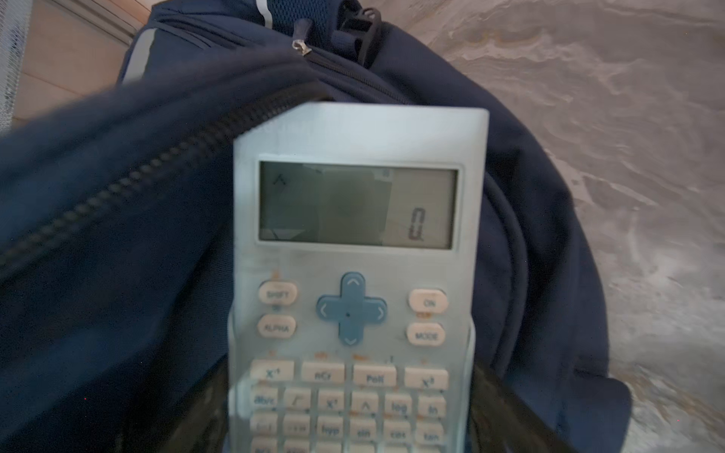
Q1. What depth would a depth sensor at the camera report for the point at (628, 319)? Give it in cm. Round it. Leave out the unit.
A1. 15

Q2. Give me the range from the camera to the point at (309, 424). Give it in cm. Round it. Leave out the unit.
A2. 8

Q3. What distance is the point at (441, 17) from the camera at? Give it in cm. Round it. Leave out the unit.
A3. 21

Q4. What's the length of the vector from the point at (233, 374) to the point at (357, 316)? Give it in cm. Round it. Leave out the unit.
A4. 4

Q5. How far apart are the point at (294, 302) and the point at (441, 17) in real space, point to point? Give it in cm. Round it. Leave out the unit.
A5. 25

Q6. How far does the camera sit from the point at (357, 316)? Give it in cm. Round it. Leave out the unit.
A6. 8

Q7. What's the depth of the point at (401, 304) in this frame? Give it in cm. Round it. Leave out the unit.
A7. 8

Q8. Camera-to-point at (294, 302) range? Give it in cm. Round it. Leave out the unit.
A8. 8

